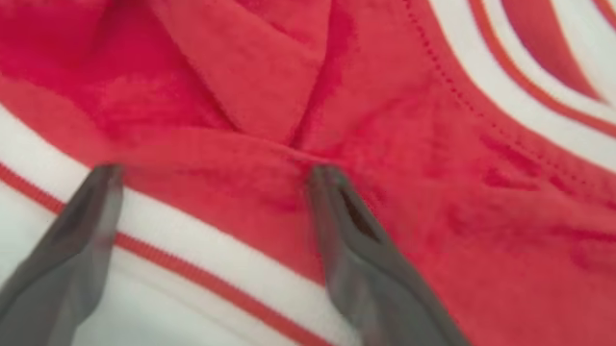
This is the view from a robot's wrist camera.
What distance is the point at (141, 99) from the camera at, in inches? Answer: approximately 4 in
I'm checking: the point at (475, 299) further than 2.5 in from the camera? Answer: yes
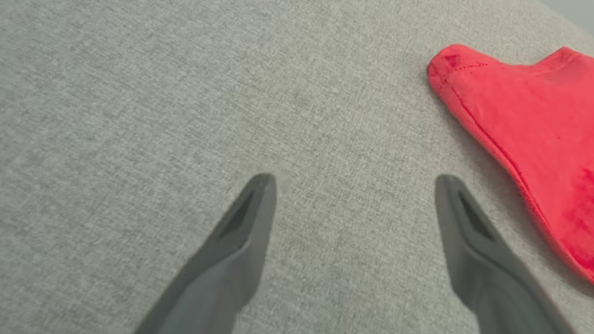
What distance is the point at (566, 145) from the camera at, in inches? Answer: approximately 8 in
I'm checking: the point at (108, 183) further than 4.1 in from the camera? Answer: yes
